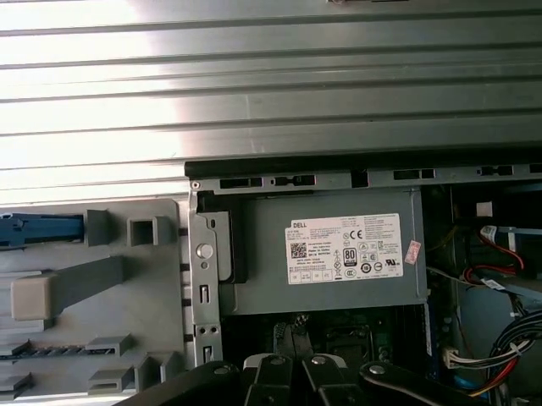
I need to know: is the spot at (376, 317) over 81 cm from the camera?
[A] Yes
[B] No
[B]
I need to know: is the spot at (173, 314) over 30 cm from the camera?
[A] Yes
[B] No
[A]
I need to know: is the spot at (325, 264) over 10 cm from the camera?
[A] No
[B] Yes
[B]
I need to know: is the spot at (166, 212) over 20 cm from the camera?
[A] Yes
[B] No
[A]
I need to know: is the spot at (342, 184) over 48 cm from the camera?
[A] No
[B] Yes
[A]
